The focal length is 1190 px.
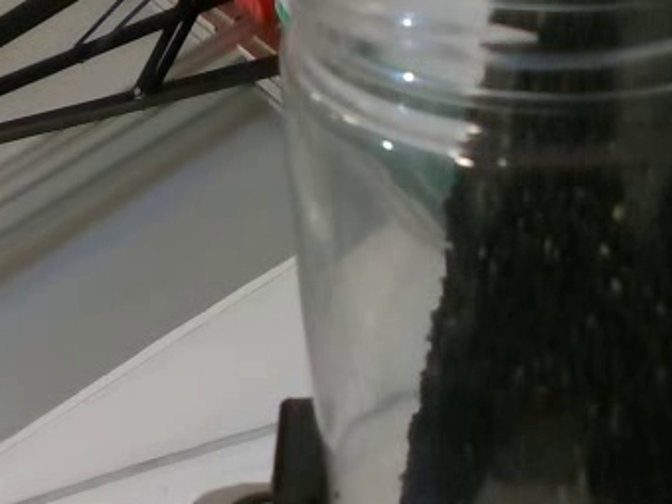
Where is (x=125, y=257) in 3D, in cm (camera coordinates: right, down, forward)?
(-20.0, 0.6, 112.4)

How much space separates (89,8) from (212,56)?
0.42 meters

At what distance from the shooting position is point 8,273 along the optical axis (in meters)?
1.17

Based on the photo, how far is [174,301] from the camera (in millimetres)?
1041

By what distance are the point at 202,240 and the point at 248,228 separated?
0.152 ft

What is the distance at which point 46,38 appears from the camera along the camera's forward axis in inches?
60.13

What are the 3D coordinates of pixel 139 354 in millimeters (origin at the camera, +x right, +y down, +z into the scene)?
(-166, 87, 1000)

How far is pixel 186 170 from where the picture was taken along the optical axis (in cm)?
120.7

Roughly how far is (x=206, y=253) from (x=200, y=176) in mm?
135

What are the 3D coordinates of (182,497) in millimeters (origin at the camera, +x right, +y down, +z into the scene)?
(-110, 177, 856)

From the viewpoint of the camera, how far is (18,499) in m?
0.92

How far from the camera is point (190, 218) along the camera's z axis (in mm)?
1134

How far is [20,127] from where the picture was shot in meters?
0.90

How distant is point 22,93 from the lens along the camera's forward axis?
138.8cm

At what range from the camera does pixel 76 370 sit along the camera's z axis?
39.99 inches

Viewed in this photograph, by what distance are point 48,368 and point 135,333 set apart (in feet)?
0.28
